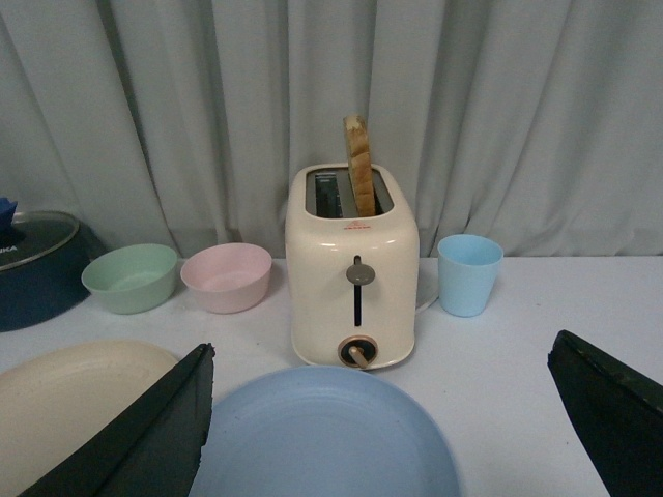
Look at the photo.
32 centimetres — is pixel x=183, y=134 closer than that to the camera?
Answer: no
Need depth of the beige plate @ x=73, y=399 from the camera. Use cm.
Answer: about 40.1 centimetres
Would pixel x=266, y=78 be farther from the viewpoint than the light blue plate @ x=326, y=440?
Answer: yes
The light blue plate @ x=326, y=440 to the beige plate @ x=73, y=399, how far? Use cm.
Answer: about 25.4 centimetres
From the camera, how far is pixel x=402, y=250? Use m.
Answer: about 0.365 metres
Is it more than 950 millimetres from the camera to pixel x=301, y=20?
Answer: no
